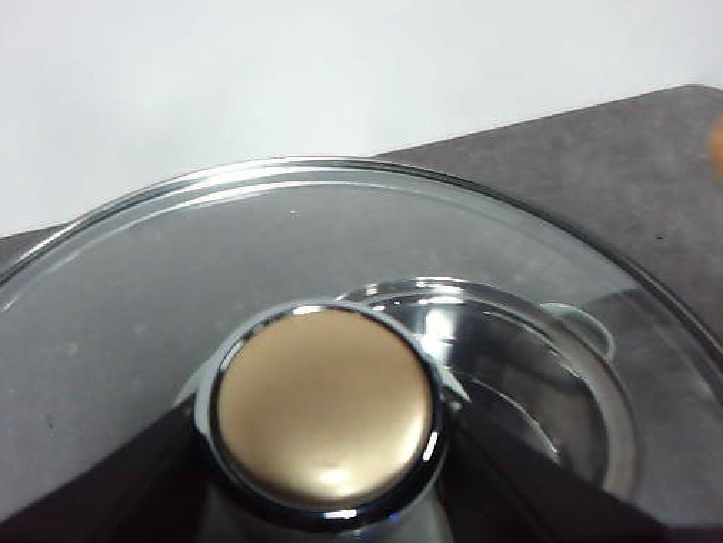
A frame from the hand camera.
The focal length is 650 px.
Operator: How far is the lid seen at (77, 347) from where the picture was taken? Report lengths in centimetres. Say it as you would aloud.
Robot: sixty-two centimetres
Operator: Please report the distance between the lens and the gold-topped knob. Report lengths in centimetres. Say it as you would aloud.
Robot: ten centimetres
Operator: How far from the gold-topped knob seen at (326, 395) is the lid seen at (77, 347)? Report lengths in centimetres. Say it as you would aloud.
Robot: fifty-seven centimetres
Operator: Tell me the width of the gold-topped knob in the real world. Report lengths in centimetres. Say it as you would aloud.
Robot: three centimetres
